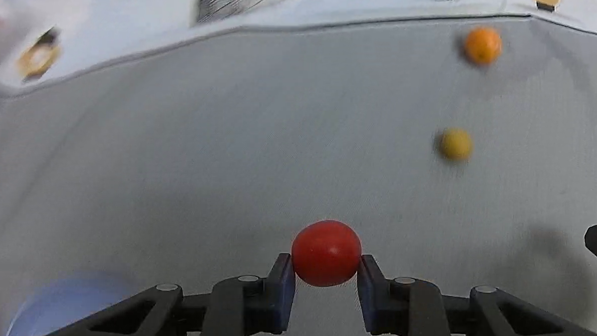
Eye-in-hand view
With pixel x growing to the right, is the x of the orange at 483,45 minus the x of the red round fruit at 326,252 negative or positive?
A: negative
B: positive
B: positive

For a vector drawn from the red round fruit at 326,252 to the orange at 483,45 in image coordinates, does its horizontal component point right or left?
A: right
B: left
A: right

If this photo were mirrored left to right, would the part of the grey cloth at 188,164 end up on the right half?
A: no
B: yes
B: yes

For a time-of-flight sensor at the lens, would the orange at 483,45 or the red round fruit at 326,252 return its echo later? Select the orange at 483,45 or the red round fruit at 326,252.
A: the orange
B: the red round fruit
A: the orange

Sorting the red round fruit at 326,252 and the orange at 483,45 by pixel row counted from the top, smallest first, which ends up first in the list: the red round fruit at 326,252 or the orange at 483,45?
A: the orange
B: the red round fruit
A: the orange

